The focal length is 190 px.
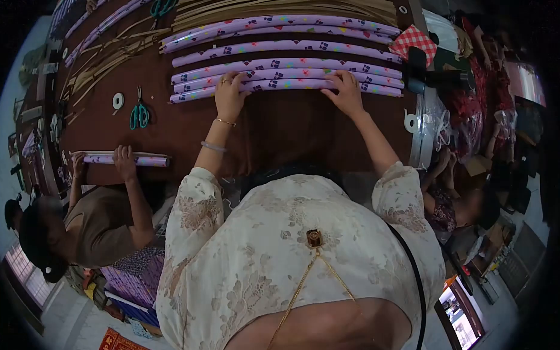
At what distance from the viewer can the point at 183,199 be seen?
32.7 cm

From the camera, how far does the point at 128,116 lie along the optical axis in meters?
0.465

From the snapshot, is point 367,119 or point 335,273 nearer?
point 335,273

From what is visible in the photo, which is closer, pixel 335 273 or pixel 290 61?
pixel 335 273

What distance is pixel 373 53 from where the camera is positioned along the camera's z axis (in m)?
0.412

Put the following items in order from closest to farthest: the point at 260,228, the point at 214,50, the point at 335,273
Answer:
1. the point at 335,273
2. the point at 260,228
3. the point at 214,50

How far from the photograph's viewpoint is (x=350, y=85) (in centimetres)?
40.8

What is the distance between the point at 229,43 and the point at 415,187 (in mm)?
603

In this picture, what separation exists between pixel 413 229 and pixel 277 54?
496mm

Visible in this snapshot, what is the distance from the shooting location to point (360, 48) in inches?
16.14

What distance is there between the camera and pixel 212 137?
0.396m

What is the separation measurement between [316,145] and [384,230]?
1.212ft

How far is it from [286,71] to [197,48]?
0.280 m

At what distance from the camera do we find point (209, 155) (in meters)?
0.381

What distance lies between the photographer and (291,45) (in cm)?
40.7

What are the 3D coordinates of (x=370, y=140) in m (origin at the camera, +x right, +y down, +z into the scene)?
(0.223, -0.085, 0.410)

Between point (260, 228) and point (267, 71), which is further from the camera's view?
point (267, 71)

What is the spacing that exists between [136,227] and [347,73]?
0.855 meters

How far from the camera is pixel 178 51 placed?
0.404 meters

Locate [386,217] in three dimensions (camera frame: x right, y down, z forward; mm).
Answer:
(195, 76, 289)

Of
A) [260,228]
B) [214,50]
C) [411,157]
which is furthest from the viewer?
[411,157]

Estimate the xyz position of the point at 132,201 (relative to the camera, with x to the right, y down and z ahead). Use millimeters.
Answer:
(-550, 94, 522)

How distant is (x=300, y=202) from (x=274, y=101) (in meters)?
0.322
